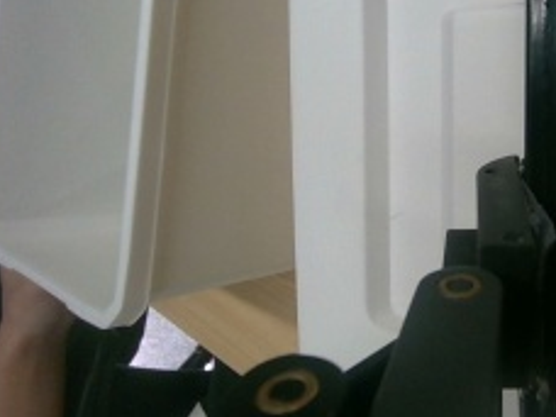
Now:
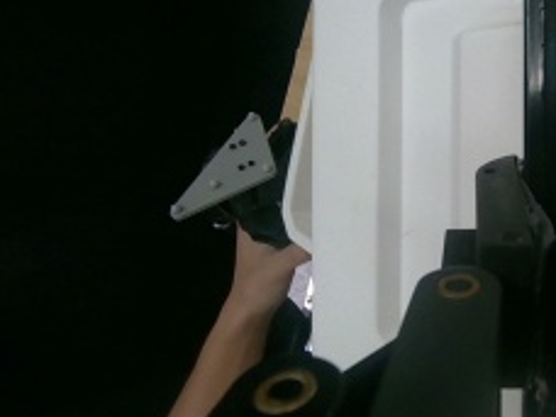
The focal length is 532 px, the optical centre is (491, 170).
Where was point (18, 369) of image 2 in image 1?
out of view
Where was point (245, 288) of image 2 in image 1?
[10, 309]
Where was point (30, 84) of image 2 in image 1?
out of view
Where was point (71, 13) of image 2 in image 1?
out of view
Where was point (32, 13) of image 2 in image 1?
out of view
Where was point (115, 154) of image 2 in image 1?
out of view
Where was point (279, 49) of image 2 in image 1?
hidden
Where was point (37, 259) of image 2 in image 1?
out of view
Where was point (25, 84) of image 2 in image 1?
out of view
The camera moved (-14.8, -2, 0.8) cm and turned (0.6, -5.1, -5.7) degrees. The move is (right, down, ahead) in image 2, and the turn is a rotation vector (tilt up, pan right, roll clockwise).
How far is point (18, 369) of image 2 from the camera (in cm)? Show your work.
Match in image 1: out of view, so can't triangulate
Depth ≈ 97.3 cm
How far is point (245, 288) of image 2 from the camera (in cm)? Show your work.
Match in image 1: (10, 309)
Lens distortion: small
With the camera's turn undone = (10, 309) rotated by (-0.6, 5.1, 5.7) degrees = (78, 262)
Disparity in x = 78 − 245 = -167 px
Pixels from centre = 78 − 491 = -413 px
Depth = (focal length × move right − pixels from centre × move ahead) / disparity = (532 × (-14.8) − (-413) × 0.8) / (-167) = (-7873.6 − (-330.4)) / (-167) = -7543.2 / (-167) = 45.2 cm
